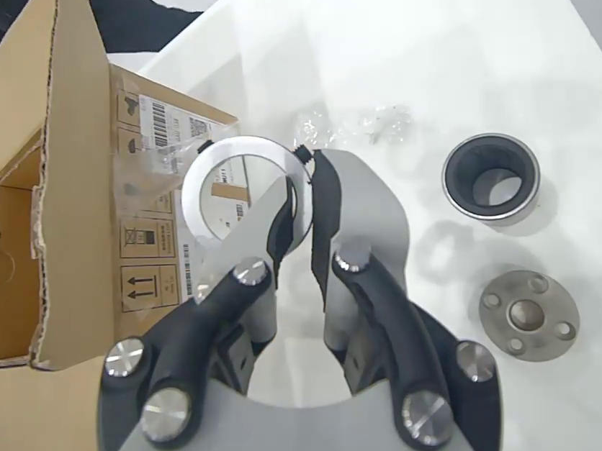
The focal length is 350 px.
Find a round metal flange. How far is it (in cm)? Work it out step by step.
Position in the image: (528, 315)
Endpoints: (498, 346), (560, 285)
Size in pixels = √((560 - 498)² + (346 - 285)²) = 87 px
Real size ≈ 5.3 cm
Depth = focal length × real size / size in pixels = 350 × 5.3 / 87 = 21.3 cm
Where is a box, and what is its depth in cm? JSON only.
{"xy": [78, 249], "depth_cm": 16.5}
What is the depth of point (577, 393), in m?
0.21
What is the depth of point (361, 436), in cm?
5.6
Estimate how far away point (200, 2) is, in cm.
175.0
